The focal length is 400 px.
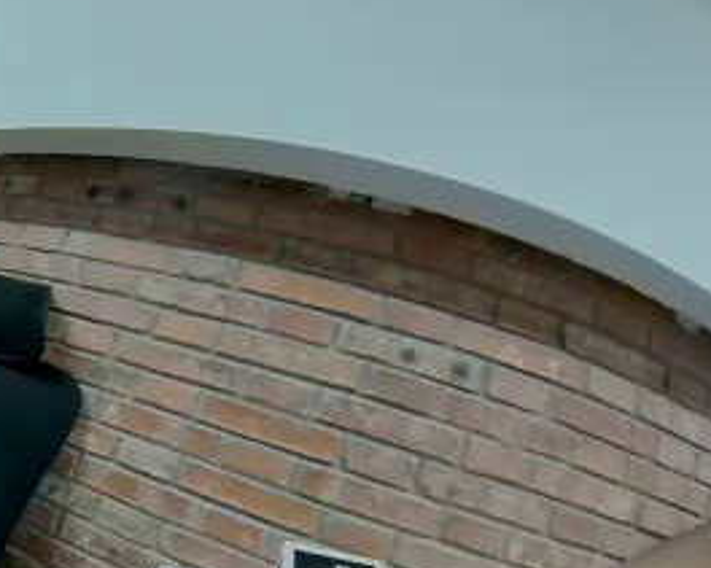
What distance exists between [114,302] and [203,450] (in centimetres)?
31.1

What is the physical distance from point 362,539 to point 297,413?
8.75 inches

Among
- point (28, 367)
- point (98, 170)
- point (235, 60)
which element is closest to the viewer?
point (28, 367)

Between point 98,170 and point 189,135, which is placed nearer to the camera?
point 189,135

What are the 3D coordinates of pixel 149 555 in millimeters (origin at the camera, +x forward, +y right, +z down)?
(493, -302, 432)

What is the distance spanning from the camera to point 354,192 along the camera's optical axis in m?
0.704

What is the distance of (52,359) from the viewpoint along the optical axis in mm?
581

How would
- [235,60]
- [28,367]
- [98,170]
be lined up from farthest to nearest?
[98,170] > [235,60] > [28,367]

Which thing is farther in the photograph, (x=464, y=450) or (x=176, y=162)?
(x=176, y=162)

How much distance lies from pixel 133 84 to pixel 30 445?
64.8 centimetres

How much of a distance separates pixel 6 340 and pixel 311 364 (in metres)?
0.513

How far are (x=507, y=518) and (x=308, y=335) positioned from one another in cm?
43.0

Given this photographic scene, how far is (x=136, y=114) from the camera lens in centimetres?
61.3

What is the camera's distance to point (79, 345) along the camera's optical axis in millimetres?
598

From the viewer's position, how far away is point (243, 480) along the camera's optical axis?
0.564 metres

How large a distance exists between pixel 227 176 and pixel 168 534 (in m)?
0.642

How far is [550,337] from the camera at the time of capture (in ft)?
2.355

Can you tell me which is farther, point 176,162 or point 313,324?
point 176,162

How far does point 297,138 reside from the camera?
0.617 meters

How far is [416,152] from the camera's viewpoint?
631 mm

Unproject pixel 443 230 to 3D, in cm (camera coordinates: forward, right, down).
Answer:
(75.2, 14.7, -9.1)

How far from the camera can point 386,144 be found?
24.80 inches

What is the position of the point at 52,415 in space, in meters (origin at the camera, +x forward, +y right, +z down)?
(0.503, -0.475, 0.195)
